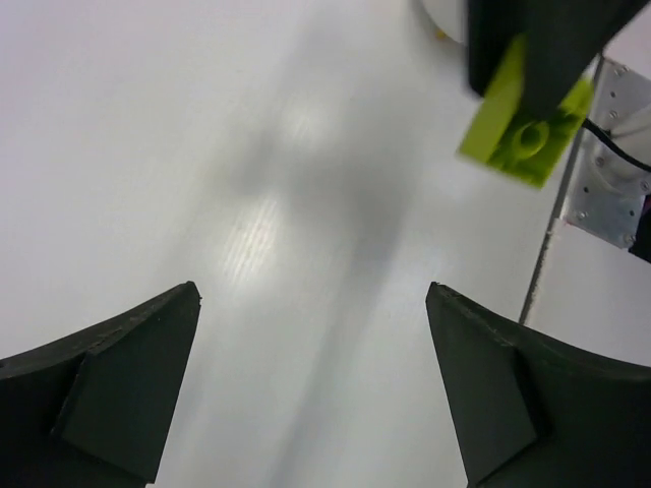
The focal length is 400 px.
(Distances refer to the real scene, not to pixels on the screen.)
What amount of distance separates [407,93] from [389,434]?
32.4 cm

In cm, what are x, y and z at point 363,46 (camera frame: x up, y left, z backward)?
(19.8, -3.4, -39.5)

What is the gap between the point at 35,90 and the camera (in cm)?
32.9

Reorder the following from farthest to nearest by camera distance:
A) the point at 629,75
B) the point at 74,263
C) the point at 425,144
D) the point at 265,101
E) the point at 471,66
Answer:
the point at 629,75, the point at 425,144, the point at 265,101, the point at 74,263, the point at 471,66

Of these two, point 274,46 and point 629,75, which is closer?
point 274,46

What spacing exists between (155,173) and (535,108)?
0.300 metres

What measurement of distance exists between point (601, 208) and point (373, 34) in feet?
0.983

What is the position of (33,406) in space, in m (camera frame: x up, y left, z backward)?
(-0.028, 0.051, -0.068)

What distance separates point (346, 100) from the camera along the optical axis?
38.4cm

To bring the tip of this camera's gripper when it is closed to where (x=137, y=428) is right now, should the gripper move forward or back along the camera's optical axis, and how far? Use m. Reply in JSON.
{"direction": "back", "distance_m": 0.045}

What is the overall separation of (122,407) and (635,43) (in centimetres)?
61.1

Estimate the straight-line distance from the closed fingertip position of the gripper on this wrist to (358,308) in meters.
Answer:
0.217

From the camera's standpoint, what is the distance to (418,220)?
383mm

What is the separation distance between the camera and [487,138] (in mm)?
148

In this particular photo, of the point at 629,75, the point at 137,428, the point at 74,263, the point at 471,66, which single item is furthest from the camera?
the point at 629,75

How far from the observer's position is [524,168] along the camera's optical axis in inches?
6.12

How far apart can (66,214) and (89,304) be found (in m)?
0.076

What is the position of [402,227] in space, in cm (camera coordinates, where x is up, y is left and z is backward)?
(1.6, -6.9, -37.9)

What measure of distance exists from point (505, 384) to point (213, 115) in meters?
0.339

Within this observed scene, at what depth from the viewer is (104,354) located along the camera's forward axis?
8.8 cm

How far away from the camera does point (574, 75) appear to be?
0.133m

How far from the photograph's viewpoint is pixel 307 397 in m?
0.341

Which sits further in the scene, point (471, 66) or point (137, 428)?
point (471, 66)

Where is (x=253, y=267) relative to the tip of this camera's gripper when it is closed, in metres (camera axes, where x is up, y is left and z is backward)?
(-0.002, 0.059, -0.197)

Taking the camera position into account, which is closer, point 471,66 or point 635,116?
point 471,66

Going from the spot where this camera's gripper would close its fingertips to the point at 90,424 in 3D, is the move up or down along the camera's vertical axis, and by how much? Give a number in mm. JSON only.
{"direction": "down", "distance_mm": 20}

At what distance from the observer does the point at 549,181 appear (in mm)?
420
